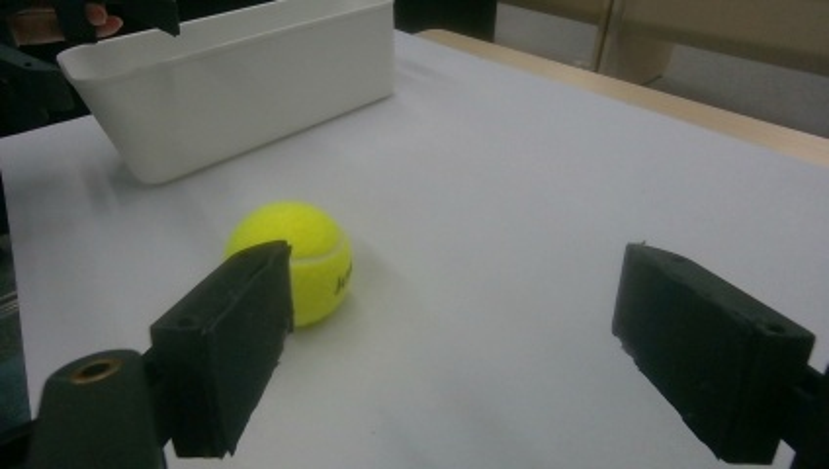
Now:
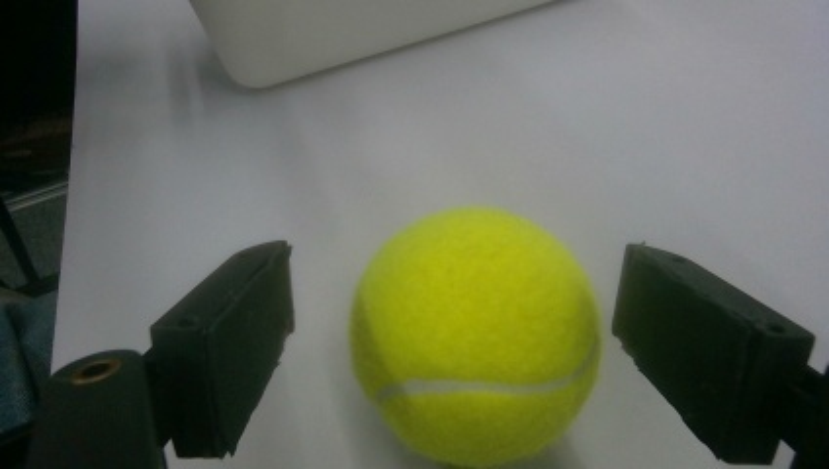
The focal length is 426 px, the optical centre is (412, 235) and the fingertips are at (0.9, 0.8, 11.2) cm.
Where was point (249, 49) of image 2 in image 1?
[151, 157]
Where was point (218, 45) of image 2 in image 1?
[128, 157]
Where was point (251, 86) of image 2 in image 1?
[155, 183]
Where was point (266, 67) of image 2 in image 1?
[165, 168]
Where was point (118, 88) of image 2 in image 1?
[46, 199]
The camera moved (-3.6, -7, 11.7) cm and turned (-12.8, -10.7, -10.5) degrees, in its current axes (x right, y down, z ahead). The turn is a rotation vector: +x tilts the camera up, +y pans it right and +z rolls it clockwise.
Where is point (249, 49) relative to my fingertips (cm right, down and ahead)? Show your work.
In image 1: (151, 157)
Lens distortion: small
Corrected for the turn = (151, 157) rotated by (12.8, 10.7, 10.5) degrees = (261, 25)
Parallax in y = 25 - 49 = -24 px
Pixels from centre = 25 - 235 = -210 px
Depth = (focal length × move down - pixels from centre × move ahead) / parallax = (426 × (-7) - (-210) × 11.7) / (-24) = (-2982 - (-2457)) / (-24) = -525 / (-24) = 21.9 cm
Right of the camera ≈ -8.5 cm
Down from the camera ≈ -9.7 cm
From the fingertips = (right, down, depth) - fingertips = (-8.5, -9.7, 21.9) - (0.9, 0.8, 11.2) = (-9.4, -10.5, 10.7) cm
Between the fingers? no
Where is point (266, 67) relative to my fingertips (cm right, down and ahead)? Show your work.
In image 1: (165, 168)
Lens distortion: small
Corrected for the turn = (165, 168) rotated by (12.8, 10.7, 10.5) degrees = (273, 38)
Parallax in y = 38 - 67 = -29 px
Pixels from centre = 38 - 235 = -197 px
Depth = (focal length × move down - pixels from centre × move ahead) / parallax = (426 × (-7) - (-197) × 11.7) / (-29) = (-2982 - (-2304.9)) / (-29) = -677.1 / (-29) = 23.3 cm
Right of the camera = (x - centre x) × depth / focal length = (266 - 412) × 23.3 / 426 = -8.0 cm
Down from the camera = (y - centre y) × depth / focal length = (67 - 235) × 23.3 / 426 = -9.2 cm
From the fingertips = (right, down, depth) - fingertips = (-8.0, -9.2, 23.3) - (0.9, 0.8, 11.2) = (-8.9, -10.0, 12.1) cm
Between the fingers? no
